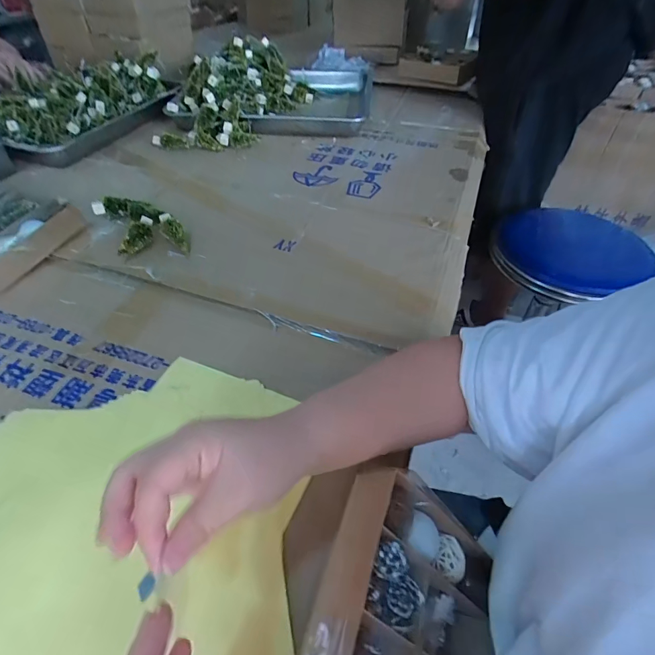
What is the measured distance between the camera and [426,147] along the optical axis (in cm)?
83.2

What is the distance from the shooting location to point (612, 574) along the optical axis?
7.52 inches

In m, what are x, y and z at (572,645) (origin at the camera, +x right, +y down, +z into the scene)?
(0.124, 0.161, 0.201)

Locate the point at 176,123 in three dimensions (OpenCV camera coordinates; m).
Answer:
(-0.331, -0.446, 0.867)

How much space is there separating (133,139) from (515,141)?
821 mm

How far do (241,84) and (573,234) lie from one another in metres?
0.795

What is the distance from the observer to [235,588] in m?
0.280

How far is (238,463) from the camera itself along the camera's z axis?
0.762 ft

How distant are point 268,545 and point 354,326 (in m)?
0.247

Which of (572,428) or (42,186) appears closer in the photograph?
(572,428)

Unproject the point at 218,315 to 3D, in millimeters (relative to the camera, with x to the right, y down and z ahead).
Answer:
(-135, -15, 491)

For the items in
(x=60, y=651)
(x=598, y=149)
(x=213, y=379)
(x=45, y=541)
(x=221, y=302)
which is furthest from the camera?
(x=598, y=149)

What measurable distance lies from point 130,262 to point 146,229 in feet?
0.184

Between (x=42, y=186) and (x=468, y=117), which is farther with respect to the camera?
(x=468, y=117)

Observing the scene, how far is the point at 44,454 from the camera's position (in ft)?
1.168

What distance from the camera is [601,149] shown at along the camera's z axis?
1199 mm

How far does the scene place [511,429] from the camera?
29.6cm

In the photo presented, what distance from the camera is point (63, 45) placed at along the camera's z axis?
1.099 m

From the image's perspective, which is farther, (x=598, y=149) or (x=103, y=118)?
(x=598, y=149)

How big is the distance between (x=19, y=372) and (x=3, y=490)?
0.140 meters

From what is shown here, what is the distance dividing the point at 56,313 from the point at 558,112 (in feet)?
3.256

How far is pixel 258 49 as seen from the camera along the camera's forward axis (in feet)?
3.411

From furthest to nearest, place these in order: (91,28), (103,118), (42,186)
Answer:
(91,28)
(103,118)
(42,186)
